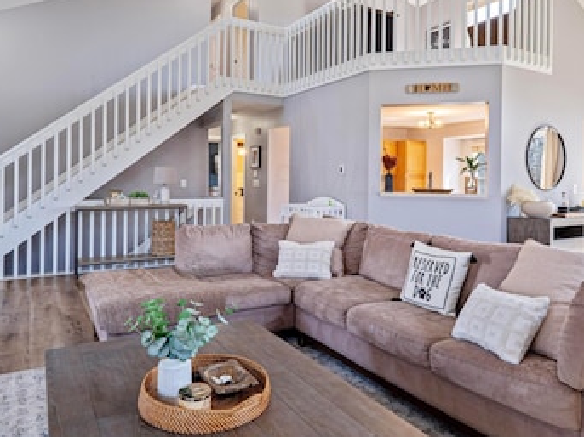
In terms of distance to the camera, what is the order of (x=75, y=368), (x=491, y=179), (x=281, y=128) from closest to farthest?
(x=75, y=368) < (x=491, y=179) < (x=281, y=128)

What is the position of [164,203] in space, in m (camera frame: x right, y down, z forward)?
(-1.69, -0.23, 6.27)

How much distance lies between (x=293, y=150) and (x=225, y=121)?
126 cm

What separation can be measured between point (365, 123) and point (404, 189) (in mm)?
3126

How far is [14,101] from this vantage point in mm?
6506

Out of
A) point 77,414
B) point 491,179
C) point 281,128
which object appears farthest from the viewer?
point 281,128

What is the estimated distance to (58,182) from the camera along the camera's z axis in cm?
618

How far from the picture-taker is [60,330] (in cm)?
393

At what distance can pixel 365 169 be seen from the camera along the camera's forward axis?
20.4ft

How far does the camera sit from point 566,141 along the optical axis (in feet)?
20.8

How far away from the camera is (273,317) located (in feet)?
11.8

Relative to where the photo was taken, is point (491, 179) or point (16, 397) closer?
point (16, 397)

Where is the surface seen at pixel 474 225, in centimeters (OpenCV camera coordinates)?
(218, 6, 576)

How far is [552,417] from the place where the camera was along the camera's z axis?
1.92m

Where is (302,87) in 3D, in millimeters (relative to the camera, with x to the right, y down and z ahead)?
(157, -2058, 7246)

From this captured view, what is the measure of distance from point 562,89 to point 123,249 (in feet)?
20.6

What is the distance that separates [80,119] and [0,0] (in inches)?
72.0

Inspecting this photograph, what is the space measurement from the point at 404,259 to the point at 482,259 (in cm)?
62

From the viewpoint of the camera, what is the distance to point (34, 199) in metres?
6.07

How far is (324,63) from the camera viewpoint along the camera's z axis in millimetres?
6817

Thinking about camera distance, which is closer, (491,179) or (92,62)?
(491,179)

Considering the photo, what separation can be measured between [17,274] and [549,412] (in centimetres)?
585

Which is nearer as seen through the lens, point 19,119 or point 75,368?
point 75,368
